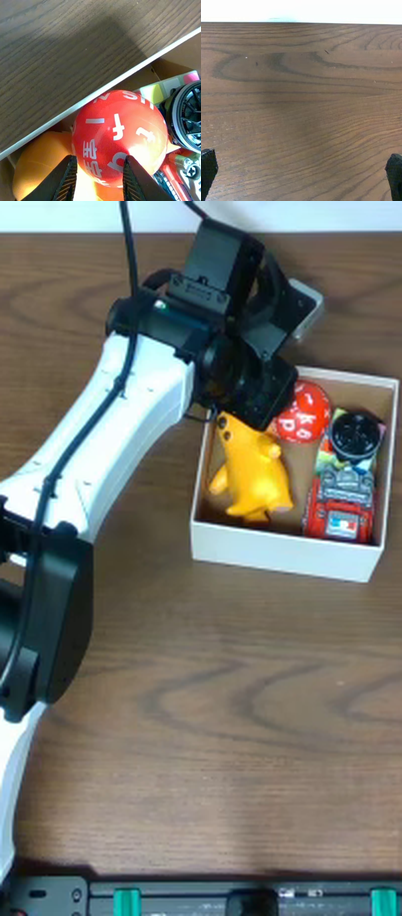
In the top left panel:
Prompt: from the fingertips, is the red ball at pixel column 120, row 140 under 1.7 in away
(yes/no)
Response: yes

